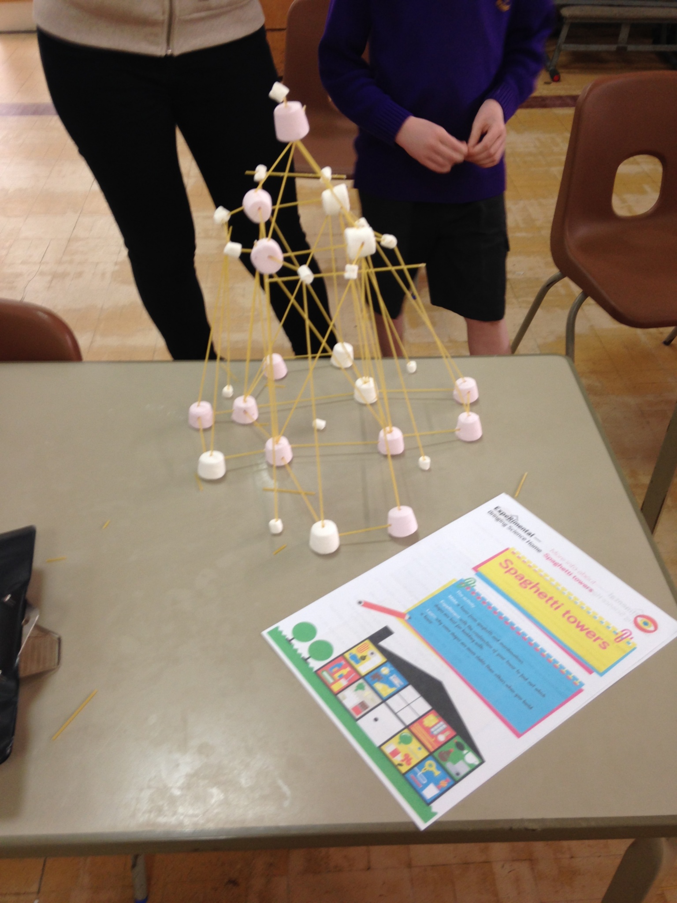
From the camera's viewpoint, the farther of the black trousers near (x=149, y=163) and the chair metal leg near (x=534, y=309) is the chair metal leg.
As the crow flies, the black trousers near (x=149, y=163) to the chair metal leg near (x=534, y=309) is 863 millimeters.
